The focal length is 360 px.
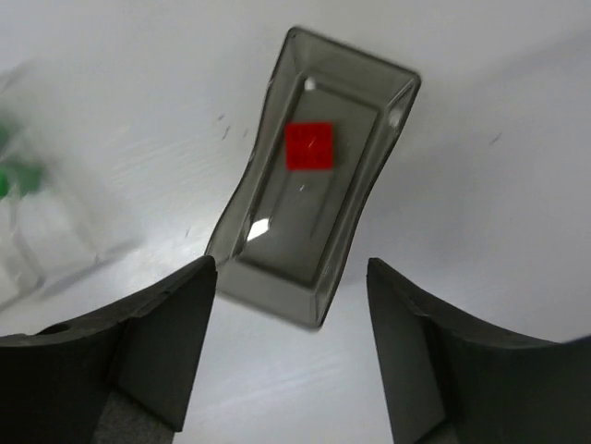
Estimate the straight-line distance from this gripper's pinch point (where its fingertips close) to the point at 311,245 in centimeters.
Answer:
12.5

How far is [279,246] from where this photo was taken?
275mm

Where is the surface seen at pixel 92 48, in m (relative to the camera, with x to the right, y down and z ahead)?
(-0.159, -0.128, 0.269)

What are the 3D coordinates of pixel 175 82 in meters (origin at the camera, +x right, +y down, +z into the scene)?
(-0.095, -0.102, 0.269)

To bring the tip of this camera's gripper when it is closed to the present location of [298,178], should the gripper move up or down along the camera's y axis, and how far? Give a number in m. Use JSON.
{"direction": "up", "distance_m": 0.049}

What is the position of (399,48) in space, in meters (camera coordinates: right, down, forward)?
(0.069, -0.124, 0.261)

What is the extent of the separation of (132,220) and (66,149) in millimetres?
75

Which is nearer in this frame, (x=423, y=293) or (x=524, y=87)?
(x=423, y=293)

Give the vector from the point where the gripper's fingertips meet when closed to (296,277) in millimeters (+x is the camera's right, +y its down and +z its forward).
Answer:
(1, 25, 127)

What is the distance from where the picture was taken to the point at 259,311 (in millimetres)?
280

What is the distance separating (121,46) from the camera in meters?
0.269

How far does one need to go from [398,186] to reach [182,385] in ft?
0.672

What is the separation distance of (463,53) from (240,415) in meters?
0.324

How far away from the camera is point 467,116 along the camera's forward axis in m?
0.262

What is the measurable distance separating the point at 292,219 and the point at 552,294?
0.669 feet

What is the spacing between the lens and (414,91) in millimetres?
201

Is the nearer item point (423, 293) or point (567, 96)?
point (423, 293)

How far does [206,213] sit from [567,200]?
0.882 feet

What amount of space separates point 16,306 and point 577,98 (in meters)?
0.458

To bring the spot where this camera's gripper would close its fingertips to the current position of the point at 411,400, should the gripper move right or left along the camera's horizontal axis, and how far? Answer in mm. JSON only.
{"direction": "right", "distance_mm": 31}

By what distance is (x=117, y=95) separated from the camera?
27.2 cm

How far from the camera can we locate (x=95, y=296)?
285 mm

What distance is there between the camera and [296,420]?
28.6 centimetres

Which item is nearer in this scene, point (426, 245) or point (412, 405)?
point (412, 405)

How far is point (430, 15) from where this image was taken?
258mm
